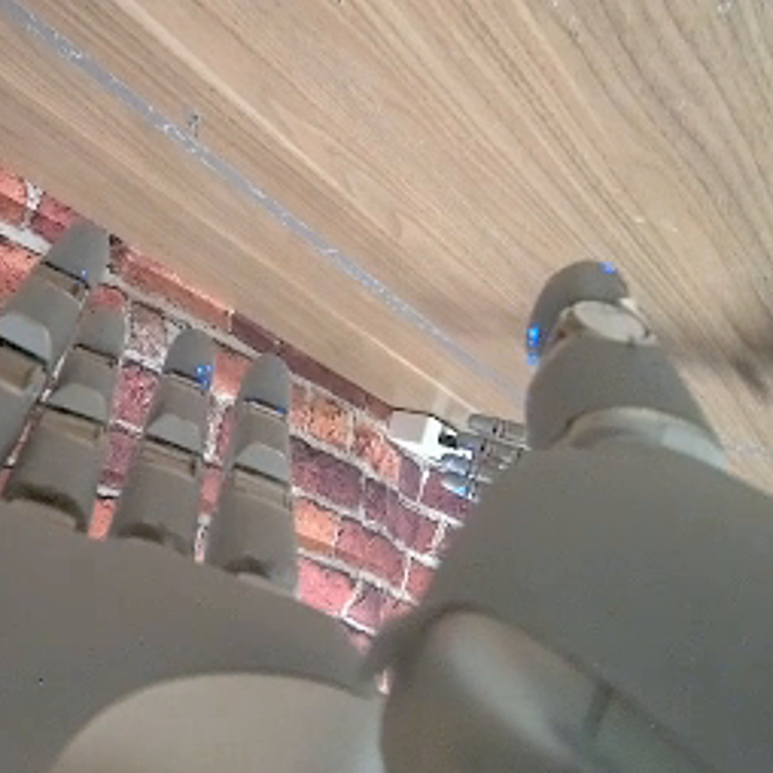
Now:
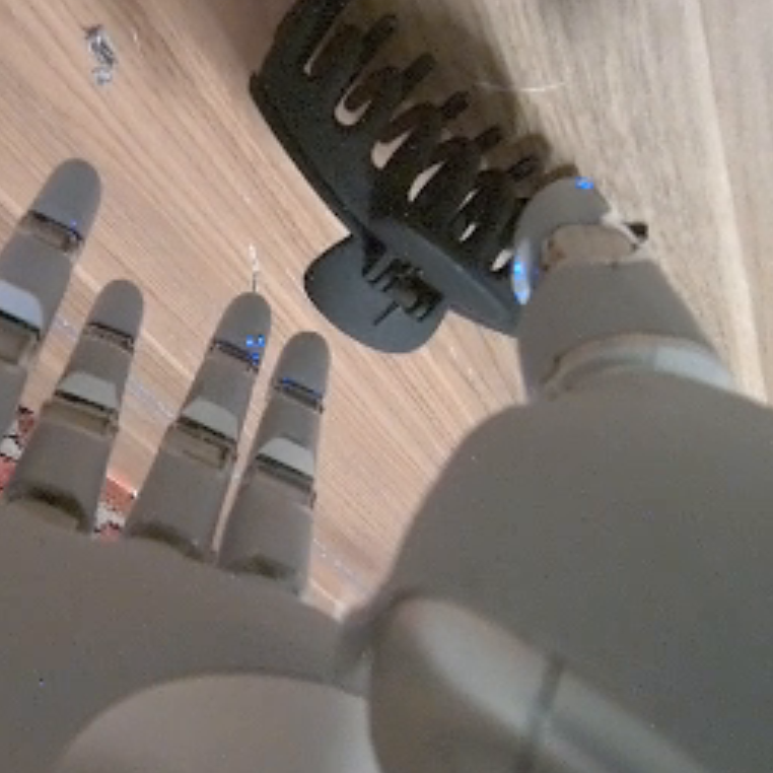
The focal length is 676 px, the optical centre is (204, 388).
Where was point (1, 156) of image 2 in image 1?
out of view
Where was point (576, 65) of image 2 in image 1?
out of view
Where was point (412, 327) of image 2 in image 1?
out of view
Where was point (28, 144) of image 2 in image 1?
out of view
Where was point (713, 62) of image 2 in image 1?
out of view
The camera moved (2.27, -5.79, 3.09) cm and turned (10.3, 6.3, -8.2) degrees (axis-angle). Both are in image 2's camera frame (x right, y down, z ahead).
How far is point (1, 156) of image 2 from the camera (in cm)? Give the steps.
Match in image 1: out of view, so can't triangulate
Estimated depth ≈ 29.8 cm
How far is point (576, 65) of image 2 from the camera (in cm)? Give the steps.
Match in image 1: out of view, so can't triangulate
Estimated depth ≈ 15.1 cm
